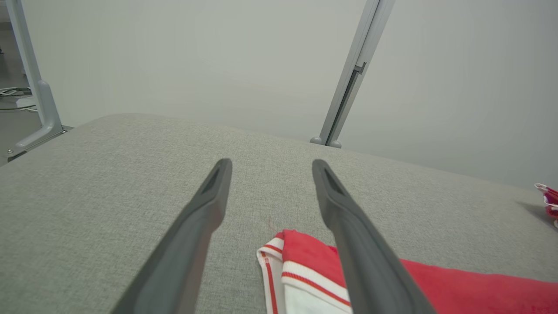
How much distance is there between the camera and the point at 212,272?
0.175 metres

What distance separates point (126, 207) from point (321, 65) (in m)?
0.597

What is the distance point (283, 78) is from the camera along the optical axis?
0.665 m

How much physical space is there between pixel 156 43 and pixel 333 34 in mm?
528

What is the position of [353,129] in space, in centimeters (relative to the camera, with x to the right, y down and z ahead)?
(26.1, -7.2, 74.0)

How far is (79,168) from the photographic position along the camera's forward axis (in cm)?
25.0

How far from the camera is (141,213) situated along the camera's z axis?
0.685 ft

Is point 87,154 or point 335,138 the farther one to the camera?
point 335,138

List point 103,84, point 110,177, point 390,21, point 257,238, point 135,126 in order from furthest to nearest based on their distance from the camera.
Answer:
point 103,84 → point 390,21 → point 135,126 → point 110,177 → point 257,238

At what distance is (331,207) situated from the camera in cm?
8.0

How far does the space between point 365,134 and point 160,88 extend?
717mm

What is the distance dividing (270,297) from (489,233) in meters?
0.317

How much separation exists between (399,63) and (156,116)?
2.153 ft

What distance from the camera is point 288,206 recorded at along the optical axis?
0.254 meters

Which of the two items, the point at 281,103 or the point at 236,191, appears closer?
the point at 236,191

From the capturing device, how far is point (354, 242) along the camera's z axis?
6.8 cm

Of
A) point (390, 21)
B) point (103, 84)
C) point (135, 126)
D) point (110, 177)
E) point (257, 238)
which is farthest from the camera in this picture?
point (103, 84)

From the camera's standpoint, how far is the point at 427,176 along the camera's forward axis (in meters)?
0.399

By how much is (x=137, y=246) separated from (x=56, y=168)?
17.1 centimetres

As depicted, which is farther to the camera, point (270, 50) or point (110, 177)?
point (270, 50)

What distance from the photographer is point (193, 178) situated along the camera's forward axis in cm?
26.7

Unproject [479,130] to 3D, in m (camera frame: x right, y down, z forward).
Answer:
(0.674, -0.067, 0.692)

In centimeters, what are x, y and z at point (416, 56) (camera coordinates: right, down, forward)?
(39.7, -26.9, 60.2)
